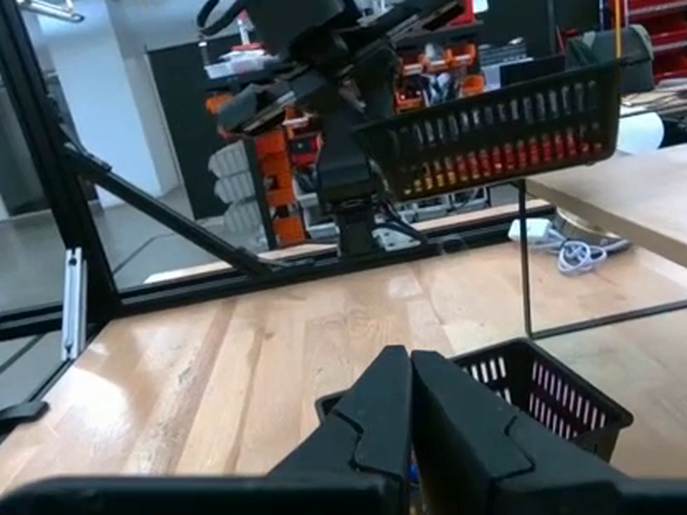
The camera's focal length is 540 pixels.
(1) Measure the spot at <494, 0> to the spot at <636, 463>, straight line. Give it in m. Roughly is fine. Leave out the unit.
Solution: 3.9
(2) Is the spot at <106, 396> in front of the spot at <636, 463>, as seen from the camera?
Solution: No
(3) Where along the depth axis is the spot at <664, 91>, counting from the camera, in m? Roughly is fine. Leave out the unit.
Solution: 2.5
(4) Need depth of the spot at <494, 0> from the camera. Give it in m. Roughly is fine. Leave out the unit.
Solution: 3.7
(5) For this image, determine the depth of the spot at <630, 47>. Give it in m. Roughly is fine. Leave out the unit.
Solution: 2.8
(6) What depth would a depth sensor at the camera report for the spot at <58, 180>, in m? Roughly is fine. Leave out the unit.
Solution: 0.7
